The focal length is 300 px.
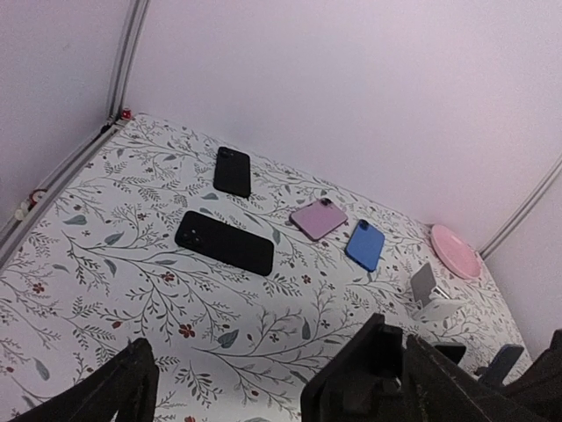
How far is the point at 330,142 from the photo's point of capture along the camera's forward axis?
2.192 ft

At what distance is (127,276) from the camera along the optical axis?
324 mm

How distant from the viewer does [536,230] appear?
70.8 centimetres

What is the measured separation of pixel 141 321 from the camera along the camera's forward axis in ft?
0.959

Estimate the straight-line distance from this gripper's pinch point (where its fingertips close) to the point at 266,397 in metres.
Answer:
0.250

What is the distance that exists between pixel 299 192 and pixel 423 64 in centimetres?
39.5

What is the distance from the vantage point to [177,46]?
1.735 ft

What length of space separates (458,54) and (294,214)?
0.510 m

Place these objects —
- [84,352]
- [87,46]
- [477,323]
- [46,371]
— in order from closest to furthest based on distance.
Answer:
1. [46,371]
2. [84,352]
3. [87,46]
4. [477,323]

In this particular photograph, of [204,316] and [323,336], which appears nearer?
[204,316]

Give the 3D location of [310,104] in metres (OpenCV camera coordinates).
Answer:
(0.069, -0.219, 0.614)

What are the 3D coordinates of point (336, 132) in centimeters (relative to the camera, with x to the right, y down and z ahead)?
(13.1, -16.7, 65.2)

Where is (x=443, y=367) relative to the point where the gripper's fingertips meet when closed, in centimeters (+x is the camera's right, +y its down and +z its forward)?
(4.8, -0.5, -2.4)

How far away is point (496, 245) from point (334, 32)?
866 mm

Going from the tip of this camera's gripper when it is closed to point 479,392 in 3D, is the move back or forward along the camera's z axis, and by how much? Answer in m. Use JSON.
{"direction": "back", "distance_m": 0.039}

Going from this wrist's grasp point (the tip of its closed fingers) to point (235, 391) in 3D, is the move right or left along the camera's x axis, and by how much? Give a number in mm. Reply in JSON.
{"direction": "left", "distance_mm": 46}

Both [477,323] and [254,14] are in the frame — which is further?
[477,323]

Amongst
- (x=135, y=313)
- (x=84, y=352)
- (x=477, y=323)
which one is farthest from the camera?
(x=477, y=323)

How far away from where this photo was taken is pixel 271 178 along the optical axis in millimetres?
631

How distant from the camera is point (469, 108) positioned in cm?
59.7

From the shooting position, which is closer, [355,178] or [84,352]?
[84,352]

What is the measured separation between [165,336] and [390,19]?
0.654m

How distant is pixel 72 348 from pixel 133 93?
54.5 centimetres

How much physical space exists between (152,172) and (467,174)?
77.2 centimetres

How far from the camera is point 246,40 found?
52.9 cm

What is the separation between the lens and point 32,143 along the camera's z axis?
0.337 metres

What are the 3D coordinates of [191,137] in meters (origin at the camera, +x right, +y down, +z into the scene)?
(-0.187, -0.149, 0.619)
